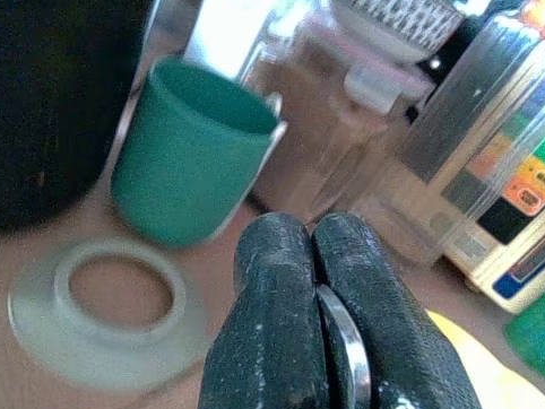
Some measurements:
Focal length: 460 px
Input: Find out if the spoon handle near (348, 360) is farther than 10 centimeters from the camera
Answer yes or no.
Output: no
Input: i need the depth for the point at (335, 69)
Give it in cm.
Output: 30.1
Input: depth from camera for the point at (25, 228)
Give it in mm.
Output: 237
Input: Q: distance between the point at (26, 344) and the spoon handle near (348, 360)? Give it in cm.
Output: 18.5
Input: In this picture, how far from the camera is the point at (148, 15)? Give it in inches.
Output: 8.7
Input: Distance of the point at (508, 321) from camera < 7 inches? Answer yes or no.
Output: no
